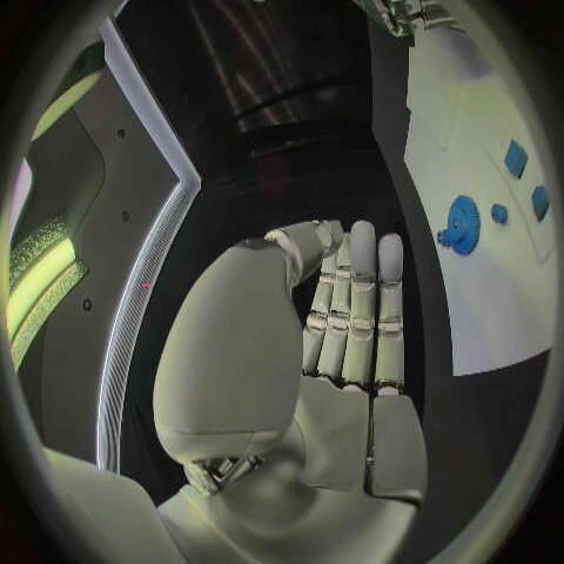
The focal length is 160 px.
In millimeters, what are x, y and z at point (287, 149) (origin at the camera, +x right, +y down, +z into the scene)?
(30, -932, 1221)

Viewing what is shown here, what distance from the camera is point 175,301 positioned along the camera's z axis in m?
1.035

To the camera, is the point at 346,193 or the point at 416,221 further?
the point at 346,193

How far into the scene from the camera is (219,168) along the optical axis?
149.7 cm

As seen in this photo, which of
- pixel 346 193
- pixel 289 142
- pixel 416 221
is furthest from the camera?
pixel 289 142

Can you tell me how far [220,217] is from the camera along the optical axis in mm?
1179

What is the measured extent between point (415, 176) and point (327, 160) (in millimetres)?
942

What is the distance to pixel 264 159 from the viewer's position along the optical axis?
1.275 meters

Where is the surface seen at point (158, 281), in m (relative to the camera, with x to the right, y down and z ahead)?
(-1.189, -0.004, 1.229)

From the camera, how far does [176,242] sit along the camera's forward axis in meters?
1.318

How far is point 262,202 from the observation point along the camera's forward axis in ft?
3.504

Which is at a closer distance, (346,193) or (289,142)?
(346,193)

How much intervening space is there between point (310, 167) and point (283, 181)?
0.217 m

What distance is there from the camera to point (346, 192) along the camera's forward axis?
2.835 ft

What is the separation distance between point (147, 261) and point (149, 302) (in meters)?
0.310

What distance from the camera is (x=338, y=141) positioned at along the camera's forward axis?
3.467ft

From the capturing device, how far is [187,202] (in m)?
1.432

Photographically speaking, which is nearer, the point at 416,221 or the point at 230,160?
the point at 416,221

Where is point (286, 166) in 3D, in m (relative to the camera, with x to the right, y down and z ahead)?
(0.018, -0.734, 1.136)

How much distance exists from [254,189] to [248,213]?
20.5 centimetres

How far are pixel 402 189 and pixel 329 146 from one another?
0.986 metres

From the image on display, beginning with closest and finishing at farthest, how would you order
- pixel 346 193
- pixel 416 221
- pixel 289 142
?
pixel 416 221 → pixel 346 193 → pixel 289 142

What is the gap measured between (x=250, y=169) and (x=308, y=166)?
1.811ft
